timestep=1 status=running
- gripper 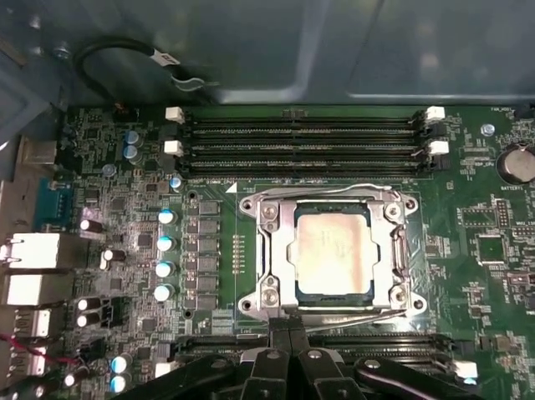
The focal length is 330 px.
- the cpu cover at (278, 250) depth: 0.181 m
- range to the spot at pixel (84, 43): 0.148 m
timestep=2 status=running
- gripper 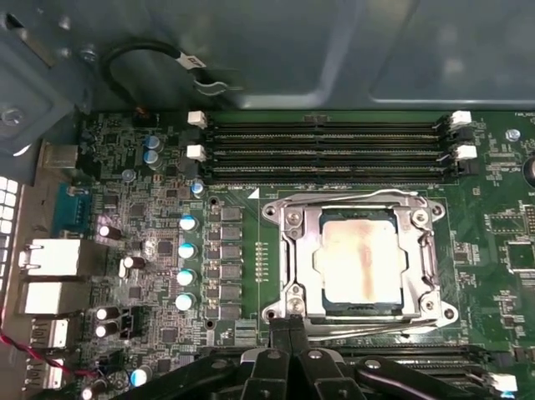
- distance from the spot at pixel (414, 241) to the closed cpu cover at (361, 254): 0.030 m
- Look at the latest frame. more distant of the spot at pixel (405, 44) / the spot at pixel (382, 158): the spot at pixel (382, 158)
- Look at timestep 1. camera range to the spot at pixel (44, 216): 0.179 m
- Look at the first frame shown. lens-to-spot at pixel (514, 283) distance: 0.184 m
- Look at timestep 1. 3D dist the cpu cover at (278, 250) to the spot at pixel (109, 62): 0.127 m
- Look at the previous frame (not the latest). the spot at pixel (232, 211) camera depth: 0.190 m
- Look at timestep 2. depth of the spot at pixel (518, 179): 0.191 m
